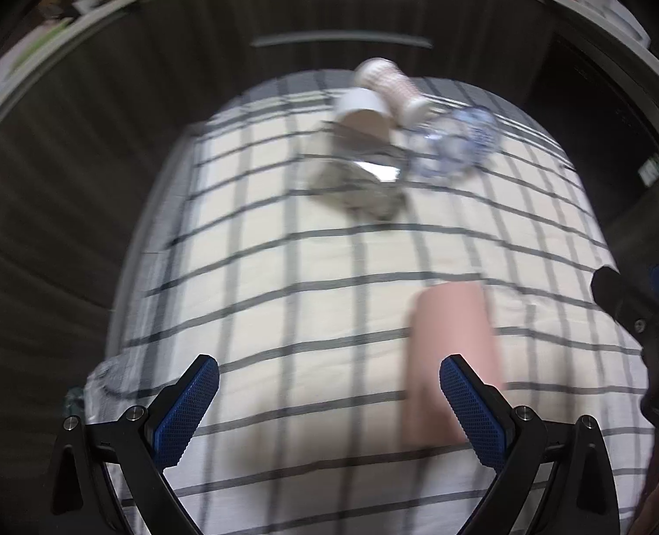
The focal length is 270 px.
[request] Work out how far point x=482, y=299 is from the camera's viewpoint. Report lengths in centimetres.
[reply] ~16.9 cm
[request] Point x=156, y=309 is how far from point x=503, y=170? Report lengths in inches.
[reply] ~17.6 in
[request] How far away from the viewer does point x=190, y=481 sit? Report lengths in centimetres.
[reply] ~14.8 cm
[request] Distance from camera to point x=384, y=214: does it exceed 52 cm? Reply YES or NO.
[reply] NO
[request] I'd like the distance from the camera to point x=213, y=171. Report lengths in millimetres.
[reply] ~304 mm
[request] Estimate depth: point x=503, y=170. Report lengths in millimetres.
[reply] ~290 mm
